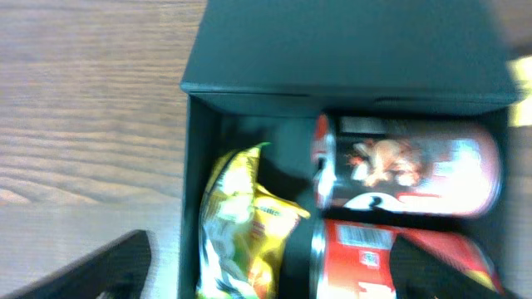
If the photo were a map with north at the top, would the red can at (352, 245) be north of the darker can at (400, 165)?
no
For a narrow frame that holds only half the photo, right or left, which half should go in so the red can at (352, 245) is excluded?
left
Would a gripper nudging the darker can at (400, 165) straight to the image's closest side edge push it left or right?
right
